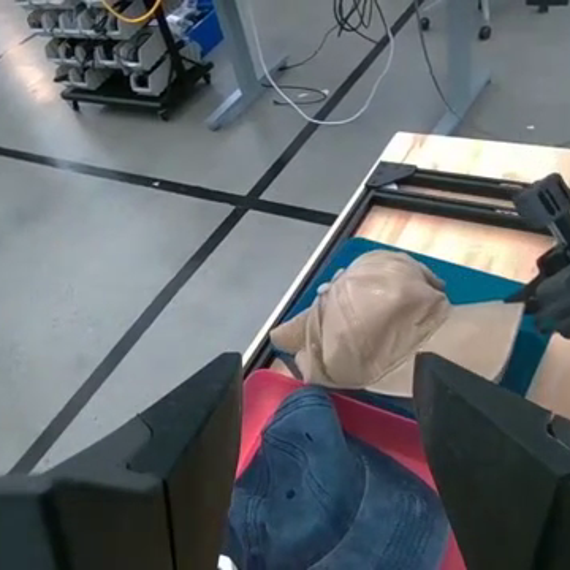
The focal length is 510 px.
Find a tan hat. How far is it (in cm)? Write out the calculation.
Location: (380, 317)
Opposite edges: (304, 311), (513, 340)
Apparent size = √((513 − 304)² + (340 − 311)²) = 211 px
Physical size ≈ 19.8 cm
Depth = focal length × physical size / apparent size = 510 × 19.8 / 211 = 47.9 cm
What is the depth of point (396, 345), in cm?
46.1
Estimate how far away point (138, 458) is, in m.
0.06
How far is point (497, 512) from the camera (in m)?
0.07
